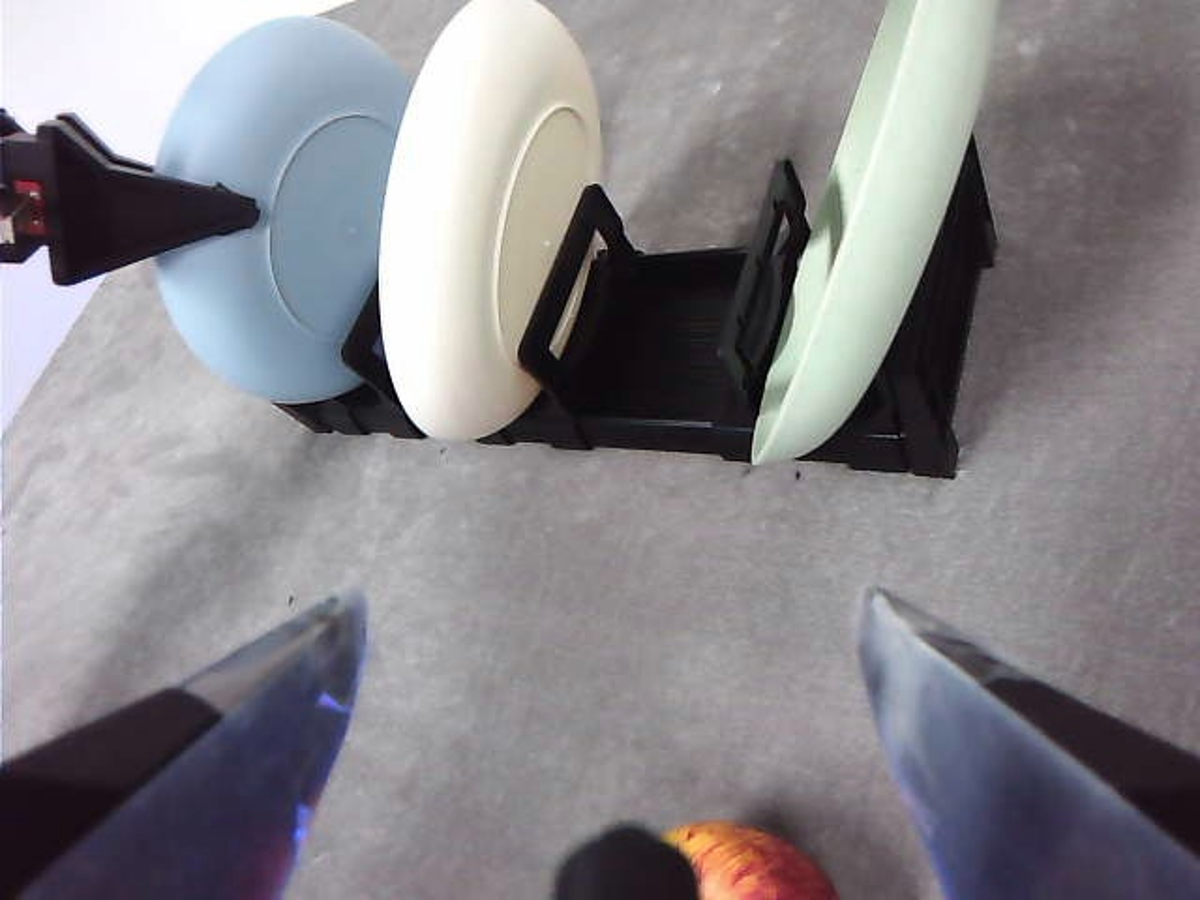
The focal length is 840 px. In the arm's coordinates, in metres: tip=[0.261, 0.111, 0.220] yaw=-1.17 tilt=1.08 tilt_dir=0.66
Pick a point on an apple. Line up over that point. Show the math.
Apple: at (750, 865)
Spot straight below the gripper: (877, 871)
Error right in the picture ≈ -0.026 m
Error up in the picture ≈ -0.007 m
Picture right, in the arm's axes = (cos(yaw), sin(yaw)) = (cos(-1.17), sin(-1.17)) = (0.390, -0.921)
Picture up, in the arm's axes = (-sin(yaw), cos(yaw)) = (0.921, 0.390)
Move = error right · picture right + error up · picture up = -0.026 · (0.390, -0.921) + (-0.007) · (0.921, 0.390) = (-0.017, 0.021) m
Goal = tip + move = (0.261, 0.111) + (-0.017, 0.021) = (0.244, 0.132) m
Distance to move = √((-0.017)² + 0.021²) = 0.027 m
Lined up before the move (within 0.02 m)? 0.027 ≥ 0.02, so no
